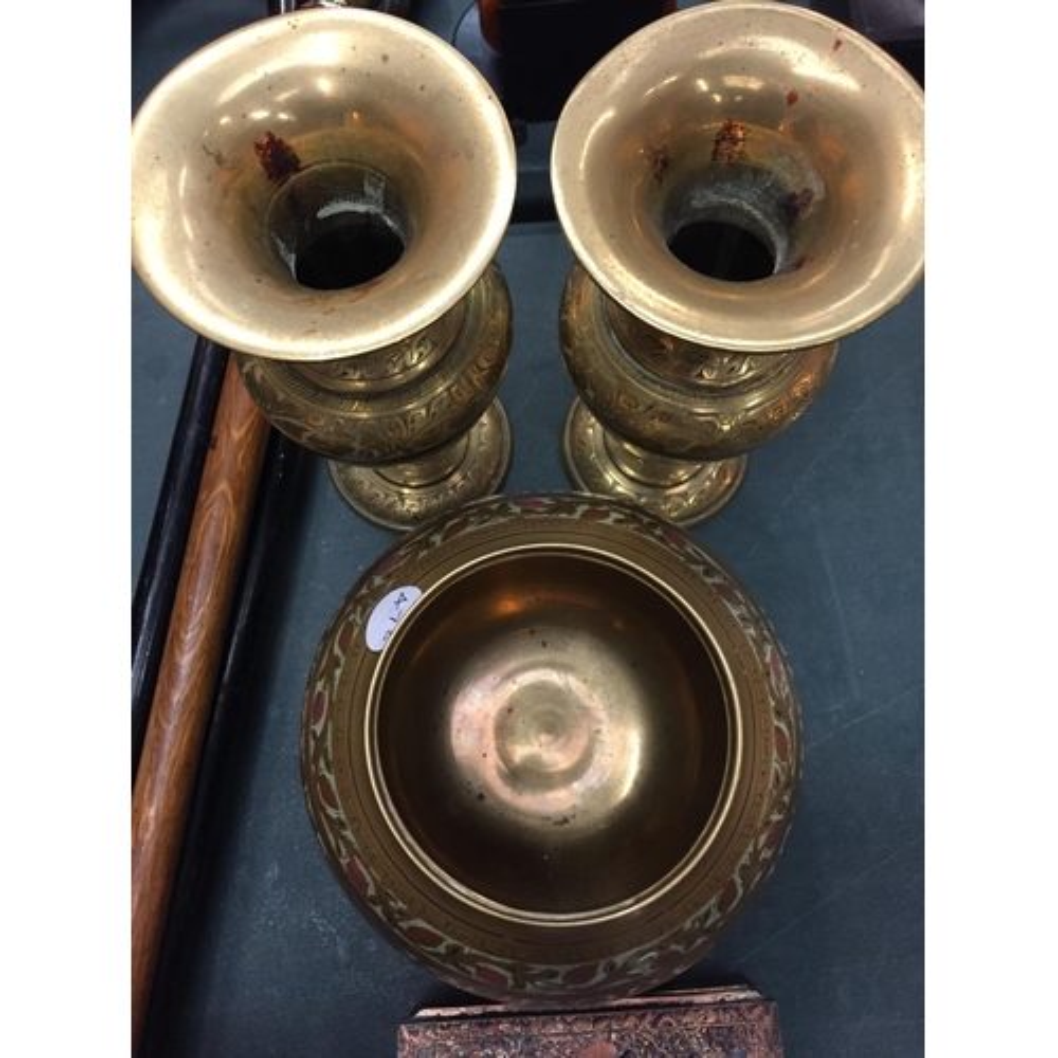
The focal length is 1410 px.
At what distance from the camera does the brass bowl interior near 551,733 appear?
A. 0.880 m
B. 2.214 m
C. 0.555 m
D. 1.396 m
C
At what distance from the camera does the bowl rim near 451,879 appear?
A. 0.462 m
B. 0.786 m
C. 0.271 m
A
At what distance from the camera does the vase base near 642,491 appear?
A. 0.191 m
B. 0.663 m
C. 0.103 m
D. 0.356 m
B
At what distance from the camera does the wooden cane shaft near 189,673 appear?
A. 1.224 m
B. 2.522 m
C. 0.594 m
C
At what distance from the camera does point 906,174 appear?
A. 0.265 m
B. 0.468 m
B
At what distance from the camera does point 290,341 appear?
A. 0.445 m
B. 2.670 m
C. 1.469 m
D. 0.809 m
A
